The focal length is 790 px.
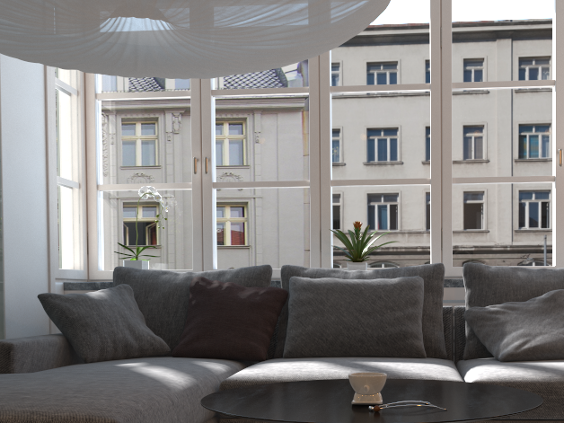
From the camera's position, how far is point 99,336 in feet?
11.7

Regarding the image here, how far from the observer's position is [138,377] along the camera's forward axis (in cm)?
283

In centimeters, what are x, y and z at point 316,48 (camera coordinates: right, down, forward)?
(11, -49, 253)

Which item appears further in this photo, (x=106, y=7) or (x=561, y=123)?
(x=561, y=123)

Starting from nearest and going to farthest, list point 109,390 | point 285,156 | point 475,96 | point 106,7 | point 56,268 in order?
1. point 106,7
2. point 109,390
3. point 56,268
4. point 475,96
5. point 285,156

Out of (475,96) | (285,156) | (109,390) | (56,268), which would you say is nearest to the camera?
(109,390)

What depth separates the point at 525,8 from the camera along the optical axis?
1067 inches

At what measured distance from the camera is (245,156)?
6271cm

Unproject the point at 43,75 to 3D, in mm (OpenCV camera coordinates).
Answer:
(-1231, -690, 4383)

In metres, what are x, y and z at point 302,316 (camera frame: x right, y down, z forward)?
(0.09, 0.49, 3.69)

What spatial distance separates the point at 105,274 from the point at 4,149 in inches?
42.7

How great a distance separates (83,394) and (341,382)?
0.78 meters

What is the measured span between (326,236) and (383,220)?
55822mm

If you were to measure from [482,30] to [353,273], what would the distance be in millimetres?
57150

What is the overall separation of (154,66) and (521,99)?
56991 millimetres

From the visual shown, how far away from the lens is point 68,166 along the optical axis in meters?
37.1

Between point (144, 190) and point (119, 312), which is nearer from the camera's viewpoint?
point (119, 312)

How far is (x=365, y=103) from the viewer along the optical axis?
60992 millimetres

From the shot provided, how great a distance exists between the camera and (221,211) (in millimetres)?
62952

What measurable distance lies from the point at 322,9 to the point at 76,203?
20.3 meters

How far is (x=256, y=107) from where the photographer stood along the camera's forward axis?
62.6 m

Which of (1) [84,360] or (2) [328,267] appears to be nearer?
(1) [84,360]

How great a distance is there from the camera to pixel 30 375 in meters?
2.94
